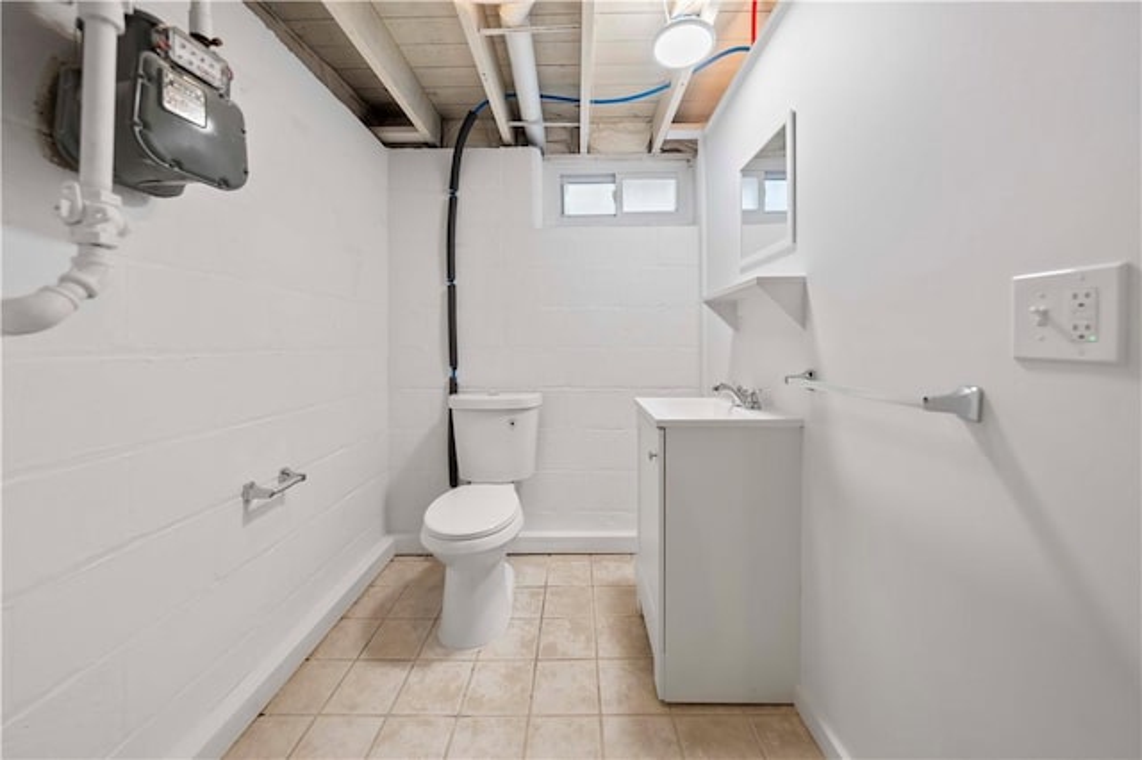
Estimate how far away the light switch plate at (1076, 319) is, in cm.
60.6
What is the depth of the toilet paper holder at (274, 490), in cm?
144.3
